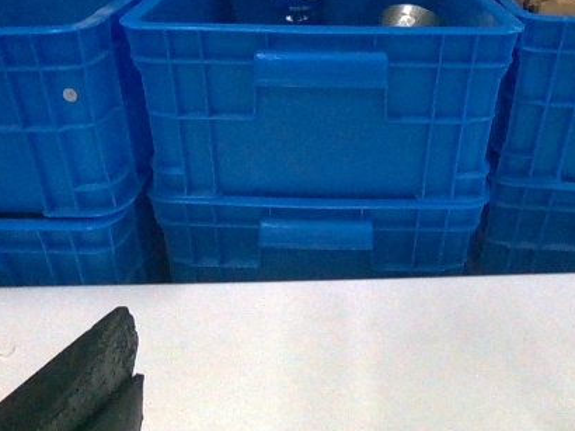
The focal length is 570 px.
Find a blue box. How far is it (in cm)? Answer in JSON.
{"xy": [345, 108], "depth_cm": 46.7}
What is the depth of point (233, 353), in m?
0.428
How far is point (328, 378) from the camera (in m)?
0.409
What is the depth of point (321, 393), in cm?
39.7
